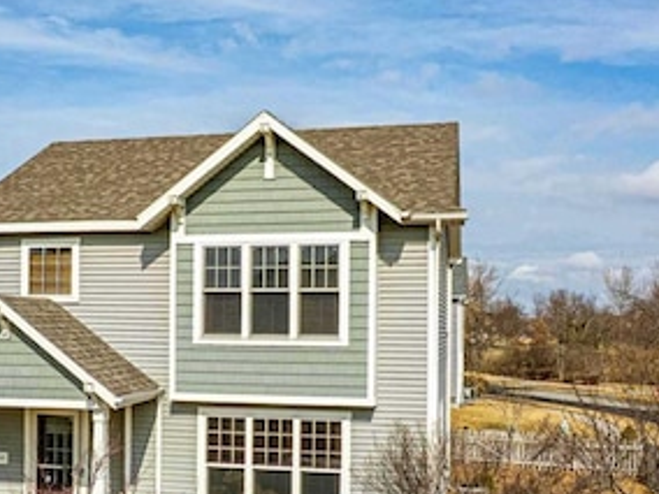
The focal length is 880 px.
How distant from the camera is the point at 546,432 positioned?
784 inches

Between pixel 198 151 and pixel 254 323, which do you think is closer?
pixel 254 323

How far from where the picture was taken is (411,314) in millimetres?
14940

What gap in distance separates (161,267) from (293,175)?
2.91 meters

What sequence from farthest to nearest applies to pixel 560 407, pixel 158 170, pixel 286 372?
pixel 560 407 > pixel 158 170 > pixel 286 372

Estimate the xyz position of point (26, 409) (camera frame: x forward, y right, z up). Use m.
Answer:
(14.72, -5.33, -2.86)

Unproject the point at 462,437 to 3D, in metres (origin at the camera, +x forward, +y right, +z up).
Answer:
(18.61, 2.72, -3.97)

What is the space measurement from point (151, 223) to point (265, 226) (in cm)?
203

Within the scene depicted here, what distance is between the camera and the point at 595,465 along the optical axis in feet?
36.5

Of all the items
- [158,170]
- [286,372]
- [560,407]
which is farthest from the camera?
[560,407]

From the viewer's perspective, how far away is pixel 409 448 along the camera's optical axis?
555 inches

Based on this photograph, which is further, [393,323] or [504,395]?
[504,395]

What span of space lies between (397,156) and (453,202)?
2593 millimetres

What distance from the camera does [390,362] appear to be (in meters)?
14.9

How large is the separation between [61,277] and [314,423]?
5463 millimetres

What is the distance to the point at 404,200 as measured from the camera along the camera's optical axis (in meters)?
15.4

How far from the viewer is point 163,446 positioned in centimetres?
1513

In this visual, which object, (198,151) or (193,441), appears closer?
(193,441)

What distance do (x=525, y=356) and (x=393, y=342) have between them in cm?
5451

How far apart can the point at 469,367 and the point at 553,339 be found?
26.1 feet

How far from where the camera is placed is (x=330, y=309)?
15.0 metres

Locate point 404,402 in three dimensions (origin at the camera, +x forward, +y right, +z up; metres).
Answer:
(14.82, 1.22, -2.60)

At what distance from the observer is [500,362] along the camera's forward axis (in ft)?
227
